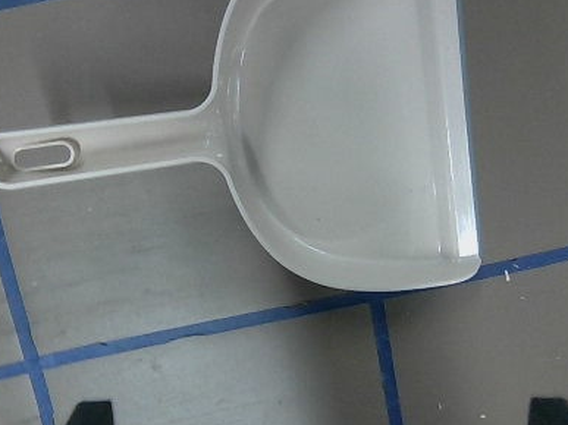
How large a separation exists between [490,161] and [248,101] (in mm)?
167

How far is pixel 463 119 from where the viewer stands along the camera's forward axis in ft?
1.500

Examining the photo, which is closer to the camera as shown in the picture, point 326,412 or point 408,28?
point 408,28

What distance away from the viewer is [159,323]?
464mm

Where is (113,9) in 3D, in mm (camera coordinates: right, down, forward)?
(-107, -128, 436)

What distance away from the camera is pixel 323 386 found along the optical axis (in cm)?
47.8

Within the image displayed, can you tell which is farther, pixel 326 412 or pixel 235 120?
pixel 326 412

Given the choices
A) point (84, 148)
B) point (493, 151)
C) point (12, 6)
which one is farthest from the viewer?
point (493, 151)

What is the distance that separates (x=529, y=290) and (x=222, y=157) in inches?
9.24

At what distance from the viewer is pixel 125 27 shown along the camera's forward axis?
0.437 metres

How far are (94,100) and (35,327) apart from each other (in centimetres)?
15.8

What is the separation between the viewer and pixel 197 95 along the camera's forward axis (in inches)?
17.56

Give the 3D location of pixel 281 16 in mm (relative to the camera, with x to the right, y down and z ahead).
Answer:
(-2, -124, 440)

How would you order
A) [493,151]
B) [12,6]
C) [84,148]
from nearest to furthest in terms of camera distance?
1. [84,148]
2. [12,6]
3. [493,151]

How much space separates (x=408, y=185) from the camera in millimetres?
462

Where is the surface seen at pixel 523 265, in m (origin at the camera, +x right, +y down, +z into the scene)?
(0.165, 0.037, 0.476)

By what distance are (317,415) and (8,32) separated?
1.073ft

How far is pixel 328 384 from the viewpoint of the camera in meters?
0.478

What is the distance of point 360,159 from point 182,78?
12.7 cm

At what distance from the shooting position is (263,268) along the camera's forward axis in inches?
18.27

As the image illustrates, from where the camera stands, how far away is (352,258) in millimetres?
463

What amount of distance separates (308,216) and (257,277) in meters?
0.055

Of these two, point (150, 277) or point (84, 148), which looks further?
point (150, 277)
